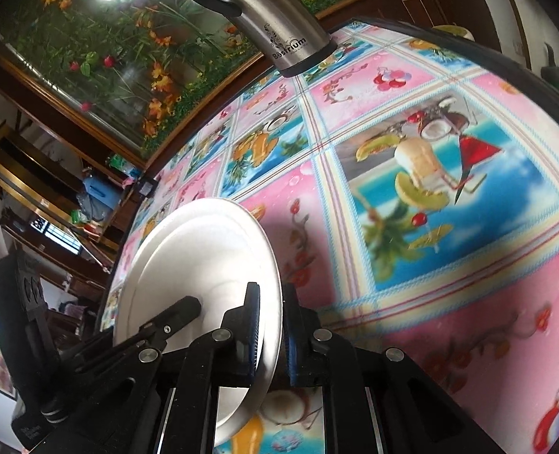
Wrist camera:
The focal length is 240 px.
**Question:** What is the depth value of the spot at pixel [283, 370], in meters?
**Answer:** Around 0.117 m.

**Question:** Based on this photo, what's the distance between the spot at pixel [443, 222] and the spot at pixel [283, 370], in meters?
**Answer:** Straight line: 0.120 m.

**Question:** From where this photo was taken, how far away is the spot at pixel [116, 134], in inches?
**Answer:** Maybe 48.3 in.

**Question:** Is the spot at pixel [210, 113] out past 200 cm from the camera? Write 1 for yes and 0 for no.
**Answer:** 0

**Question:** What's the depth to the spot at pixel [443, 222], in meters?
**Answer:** Depth: 0.102 m.

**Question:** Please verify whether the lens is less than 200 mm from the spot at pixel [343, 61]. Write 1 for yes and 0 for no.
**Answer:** 0

